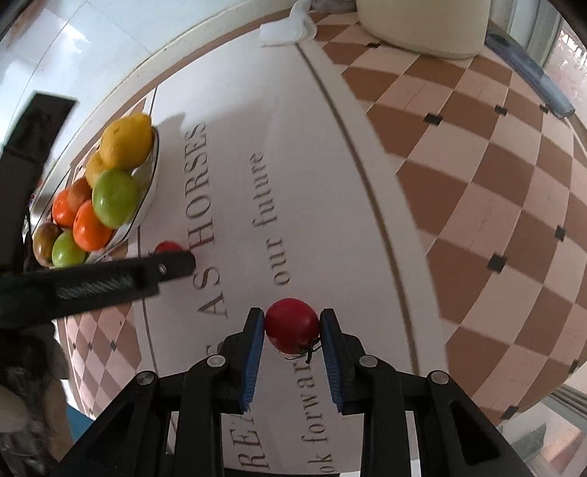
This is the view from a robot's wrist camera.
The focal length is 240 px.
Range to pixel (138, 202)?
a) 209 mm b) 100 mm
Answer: a) 209 mm
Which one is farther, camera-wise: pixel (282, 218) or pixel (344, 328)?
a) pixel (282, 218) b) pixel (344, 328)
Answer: a) pixel (282, 218)
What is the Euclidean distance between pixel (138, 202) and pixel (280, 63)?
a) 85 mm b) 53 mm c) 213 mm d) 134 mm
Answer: c) 213 mm
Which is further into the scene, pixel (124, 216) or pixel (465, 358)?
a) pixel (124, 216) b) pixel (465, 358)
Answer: a) pixel (124, 216)
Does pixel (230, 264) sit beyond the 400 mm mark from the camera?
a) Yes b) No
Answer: b) No
